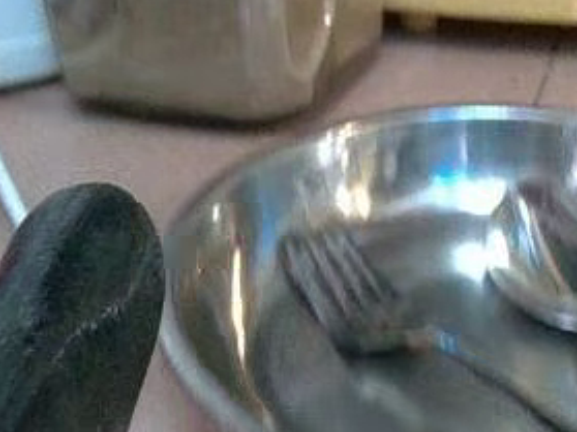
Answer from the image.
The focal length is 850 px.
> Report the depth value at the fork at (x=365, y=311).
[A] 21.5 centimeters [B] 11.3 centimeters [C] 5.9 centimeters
[A]
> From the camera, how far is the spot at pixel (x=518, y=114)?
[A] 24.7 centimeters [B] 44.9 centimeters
[A]
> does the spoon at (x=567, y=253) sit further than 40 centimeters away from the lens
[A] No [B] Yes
[A]
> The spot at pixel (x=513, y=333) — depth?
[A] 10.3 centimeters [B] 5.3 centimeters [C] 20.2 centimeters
[C]
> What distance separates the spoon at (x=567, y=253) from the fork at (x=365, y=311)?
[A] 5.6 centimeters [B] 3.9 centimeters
[A]
